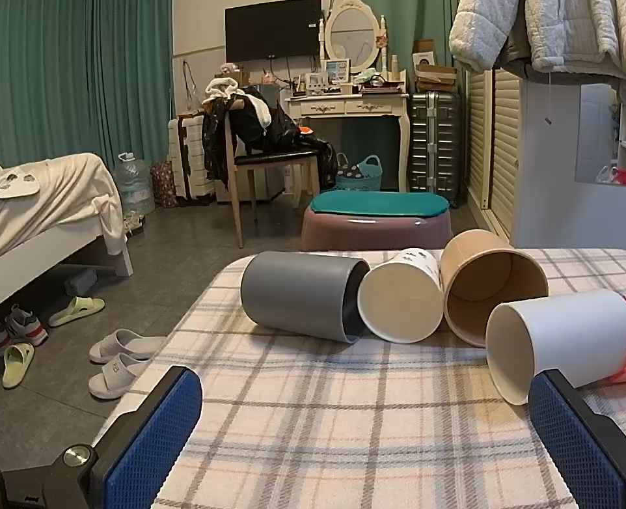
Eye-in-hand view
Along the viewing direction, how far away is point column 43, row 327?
1.36m
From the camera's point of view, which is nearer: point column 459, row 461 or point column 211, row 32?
Point column 459, row 461
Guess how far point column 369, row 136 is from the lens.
2.54m
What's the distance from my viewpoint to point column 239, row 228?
1.98m
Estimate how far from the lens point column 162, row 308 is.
1.49m
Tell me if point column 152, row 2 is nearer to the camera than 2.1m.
No
